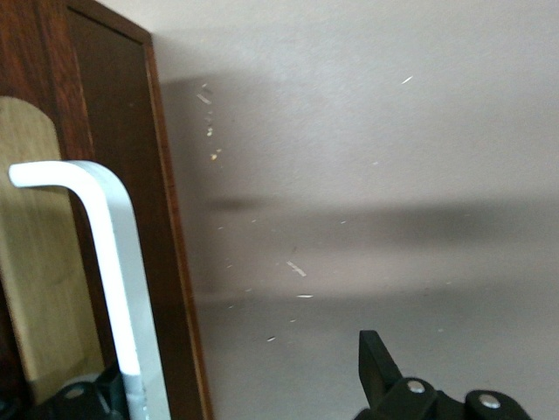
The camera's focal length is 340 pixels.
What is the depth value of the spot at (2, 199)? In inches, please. 4.4 inches
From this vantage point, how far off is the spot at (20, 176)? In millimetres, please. 116 millimetres
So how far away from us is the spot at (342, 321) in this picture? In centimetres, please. 25.6 centimetres
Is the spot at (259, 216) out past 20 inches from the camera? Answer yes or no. no
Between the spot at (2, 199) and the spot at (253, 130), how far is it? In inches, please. 6.2 inches
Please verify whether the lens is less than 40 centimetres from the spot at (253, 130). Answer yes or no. yes
